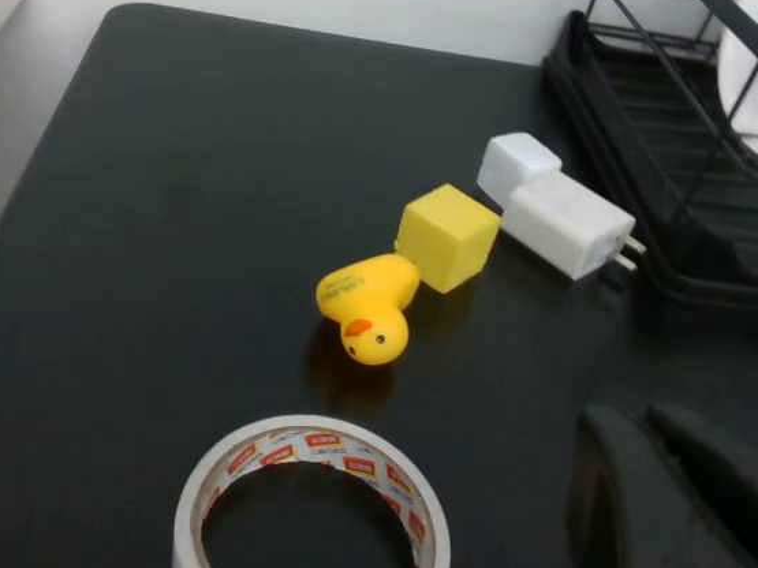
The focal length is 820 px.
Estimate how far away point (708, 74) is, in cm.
67.0
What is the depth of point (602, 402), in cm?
37.3
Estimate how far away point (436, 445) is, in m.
0.338
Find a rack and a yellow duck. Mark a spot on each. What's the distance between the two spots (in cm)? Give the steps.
Rack: pixel (653, 123), depth ≈ 58.8 cm
Yellow duck: pixel (365, 296), depth ≈ 36.2 cm
Offset across the image ≈ 24.4 cm
Depth offset = 58.8 − 36.2 = 22.6 cm
Distance = √(offset across the image² + depth offset²) = √(24.4² + 22.6²) = 33.3 cm
